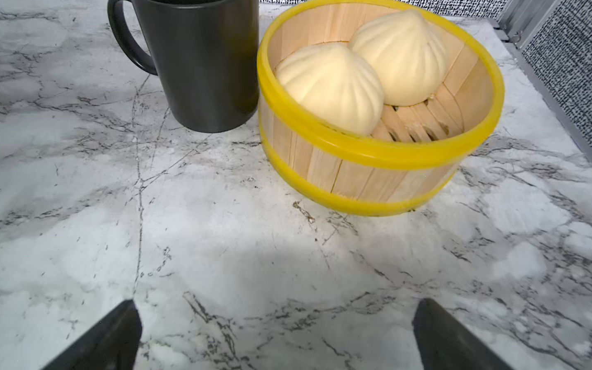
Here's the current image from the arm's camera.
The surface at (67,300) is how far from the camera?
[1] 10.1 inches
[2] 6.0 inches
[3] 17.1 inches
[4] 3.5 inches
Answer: 2
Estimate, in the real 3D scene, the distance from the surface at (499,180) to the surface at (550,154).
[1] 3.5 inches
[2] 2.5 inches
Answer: 2
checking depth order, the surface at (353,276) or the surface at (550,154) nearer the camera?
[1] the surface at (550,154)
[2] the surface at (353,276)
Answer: 2
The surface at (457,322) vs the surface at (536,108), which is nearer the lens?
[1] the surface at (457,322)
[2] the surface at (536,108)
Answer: 1
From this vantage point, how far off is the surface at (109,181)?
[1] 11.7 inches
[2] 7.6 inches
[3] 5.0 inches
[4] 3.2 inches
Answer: 2
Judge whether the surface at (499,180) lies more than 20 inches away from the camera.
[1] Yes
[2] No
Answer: 2
